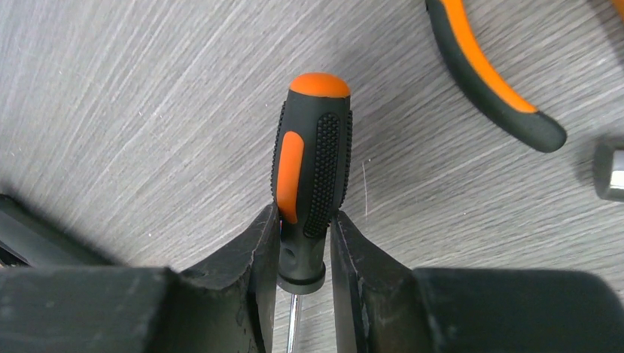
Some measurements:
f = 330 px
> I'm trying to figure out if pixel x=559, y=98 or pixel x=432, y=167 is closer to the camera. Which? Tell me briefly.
Looking at pixel x=559, y=98 and pixel x=432, y=167, what sits nearer the lens is pixel x=559, y=98.
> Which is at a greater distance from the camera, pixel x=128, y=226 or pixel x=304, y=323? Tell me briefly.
When pixel x=128, y=226 and pixel x=304, y=323 are compared by camera distance, the farther is pixel x=128, y=226.
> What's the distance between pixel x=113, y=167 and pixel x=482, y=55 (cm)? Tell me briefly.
The direct distance between pixel x=113, y=167 and pixel x=482, y=55 works out to 26.9 centimetres.
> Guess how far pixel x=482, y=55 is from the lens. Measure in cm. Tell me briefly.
In camera coordinates, pixel x=482, y=55 has a depth of 11.3 centimetres.
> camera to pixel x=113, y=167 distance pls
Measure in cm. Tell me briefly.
Looking through the camera, pixel x=113, y=167 is about 26.3 centimetres away.
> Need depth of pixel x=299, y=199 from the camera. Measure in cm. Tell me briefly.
Along the camera's viewing axis, pixel x=299, y=199 is 12.5 centimetres out.
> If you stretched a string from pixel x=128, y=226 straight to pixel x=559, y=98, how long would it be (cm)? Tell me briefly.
From pixel x=128, y=226 to pixel x=559, y=98 it is 30.1 centimetres.
